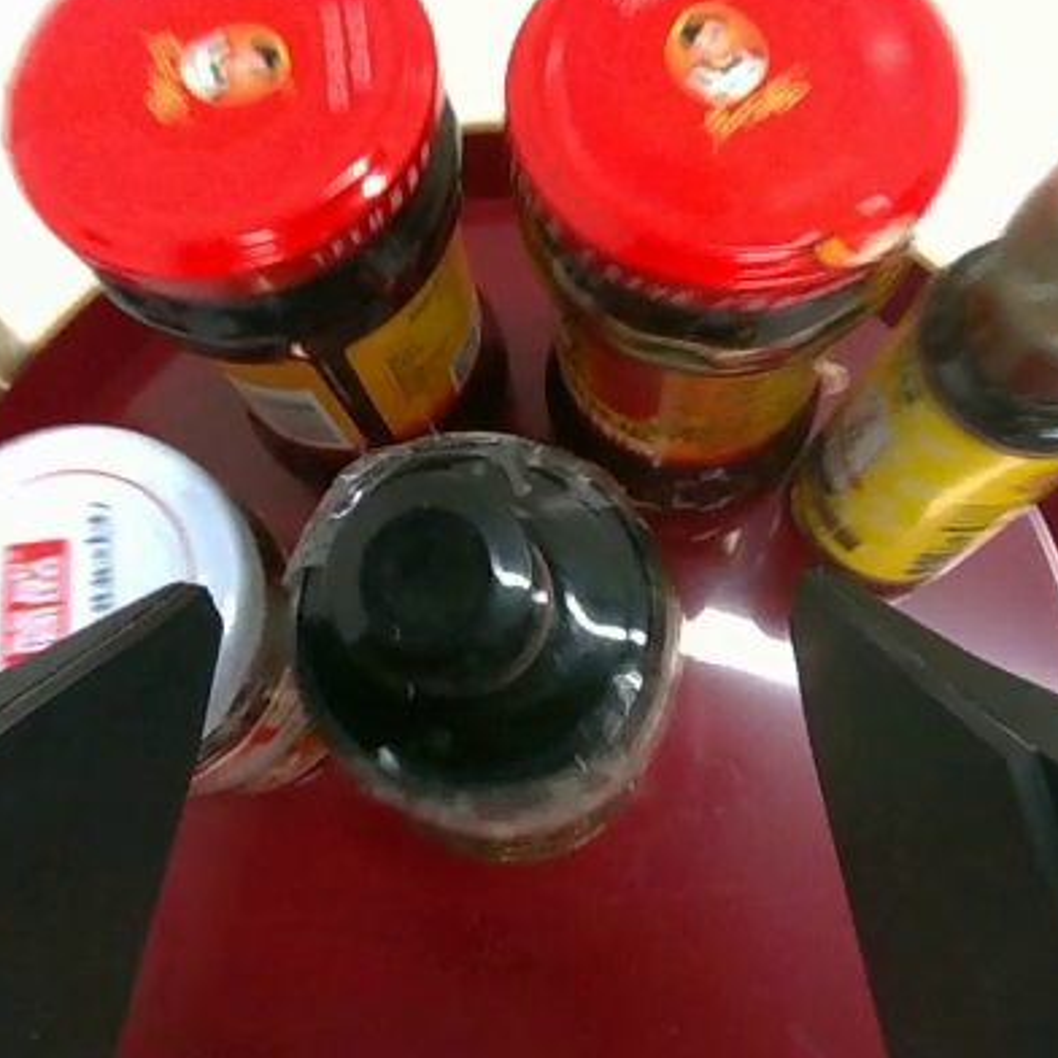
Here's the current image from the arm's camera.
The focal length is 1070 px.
> Would a 3.9 cm slot accommodate the black-lidded jar at pixel (487, 619) widthwise?
1: No
2: Yes
1
> How far away from the viewer does the black-lidded jar at pixel (487, 619) sit?
1: 7.2 cm
2: 12.0 cm
2
> Need depth of the white-lidded jar at pixel (74, 522) from the camera.
1: 32.5 cm
2: 109.8 cm
3: 17.7 cm
4: 59.8 cm
3
